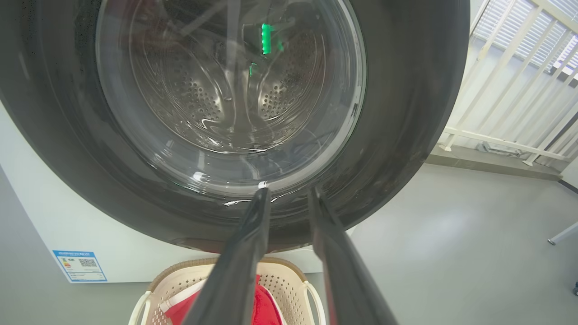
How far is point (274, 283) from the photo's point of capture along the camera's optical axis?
1.613 ft

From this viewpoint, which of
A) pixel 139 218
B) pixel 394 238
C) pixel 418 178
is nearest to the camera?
pixel 139 218

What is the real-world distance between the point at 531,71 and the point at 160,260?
229.4cm

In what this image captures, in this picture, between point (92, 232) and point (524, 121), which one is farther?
point (524, 121)

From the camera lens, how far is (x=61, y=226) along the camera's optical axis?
34.7cm

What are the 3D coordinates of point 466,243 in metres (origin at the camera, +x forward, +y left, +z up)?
(0.928, -0.762, -0.303)

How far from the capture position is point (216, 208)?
0.346 m

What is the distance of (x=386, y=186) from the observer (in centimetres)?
32.1

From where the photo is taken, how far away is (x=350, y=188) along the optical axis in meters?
0.348

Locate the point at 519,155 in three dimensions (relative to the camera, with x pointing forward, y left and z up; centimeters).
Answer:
(180.1, -196.4, 15.7)

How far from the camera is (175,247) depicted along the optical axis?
1.401 ft

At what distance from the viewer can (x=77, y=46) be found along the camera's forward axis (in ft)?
0.692

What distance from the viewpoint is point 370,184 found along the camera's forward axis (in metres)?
0.335

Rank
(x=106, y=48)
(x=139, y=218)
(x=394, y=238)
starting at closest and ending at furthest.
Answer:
1. (x=106, y=48)
2. (x=139, y=218)
3. (x=394, y=238)

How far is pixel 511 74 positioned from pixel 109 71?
2114 mm

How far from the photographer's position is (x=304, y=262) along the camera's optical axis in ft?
1.845

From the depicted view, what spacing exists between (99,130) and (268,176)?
23.5 centimetres

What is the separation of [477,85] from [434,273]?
139.1 centimetres

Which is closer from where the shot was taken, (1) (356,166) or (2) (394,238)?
(1) (356,166)

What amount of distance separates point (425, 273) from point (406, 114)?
2.275ft

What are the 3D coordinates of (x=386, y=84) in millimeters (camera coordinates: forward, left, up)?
(273, -121, 113)

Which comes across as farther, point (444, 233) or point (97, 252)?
point (444, 233)

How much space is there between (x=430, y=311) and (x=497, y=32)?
1587mm
